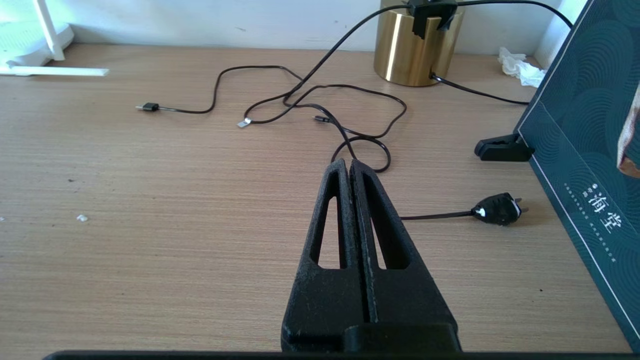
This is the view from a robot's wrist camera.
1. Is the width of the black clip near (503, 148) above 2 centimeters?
Yep.
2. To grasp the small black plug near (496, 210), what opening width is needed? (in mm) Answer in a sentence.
To fit around the small black plug near (496, 210), the fingers should spread 34 millimeters.
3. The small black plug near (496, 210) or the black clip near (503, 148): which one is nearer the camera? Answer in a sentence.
Of the small black plug near (496, 210) and the black clip near (503, 148), nearest the camera position is the small black plug.
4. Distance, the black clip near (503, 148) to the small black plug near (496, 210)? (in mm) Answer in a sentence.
The black clip near (503, 148) and the small black plug near (496, 210) are 104 millimeters apart.
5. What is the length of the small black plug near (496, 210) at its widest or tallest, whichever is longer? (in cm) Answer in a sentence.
The maximum extent of the small black plug near (496, 210) is roughly 4.8 centimeters.
